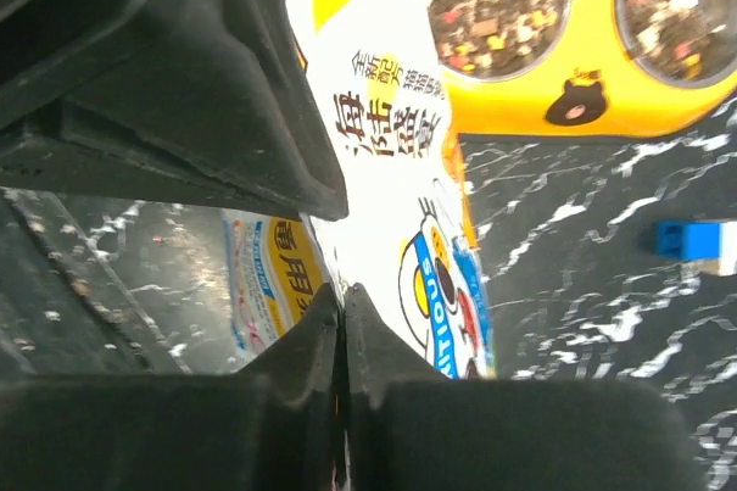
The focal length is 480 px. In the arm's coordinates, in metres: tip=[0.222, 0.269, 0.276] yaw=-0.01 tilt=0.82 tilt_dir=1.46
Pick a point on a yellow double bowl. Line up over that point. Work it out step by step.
Yellow double bowl: pixel (506, 105)
Going straight down, the gripper lands at: (313, 239)
Offset right in the picture: about 0.154 m
Offset up in the picture: about 0.109 m
Picture right, in the arm's axes = (cos(yaw), sin(yaw)) = (cos(-0.01), sin(-0.01)) = (1.000, -0.010)
Picture up, in the arm's axes = (-sin(yaw), cos(yaw)) = (0.010, 1.000)
Move = offset right * picture right + offset up * picture up = 0.154 * (1.000, -0.010) + 0.109 * (0.010, 1.000) = (0.155, 0.107) m
New position = tip + move = (0.222, 0.269) + (0.155, 0.107) = (0.377, 0.376) m
Length of the move = sqrt(0.155^2 + 0.107^2) = 0.188 m
Lined up before the move (within 0.02 m)? 0.188 >= 0.02, so no
